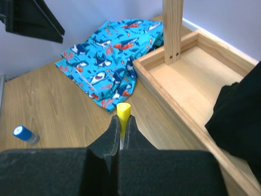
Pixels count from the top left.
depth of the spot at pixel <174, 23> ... 38.8 cm
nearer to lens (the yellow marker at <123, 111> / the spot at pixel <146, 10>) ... the yellow marker at <123, 111>
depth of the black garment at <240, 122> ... 26.0 cm
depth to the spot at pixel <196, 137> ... 30.0 cm
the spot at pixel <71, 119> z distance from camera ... 43.6 cm
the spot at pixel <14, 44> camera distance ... 57.8 cm
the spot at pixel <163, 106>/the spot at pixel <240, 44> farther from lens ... the spot at pixel <240, 44>
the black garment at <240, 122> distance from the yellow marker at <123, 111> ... 22.9 cm
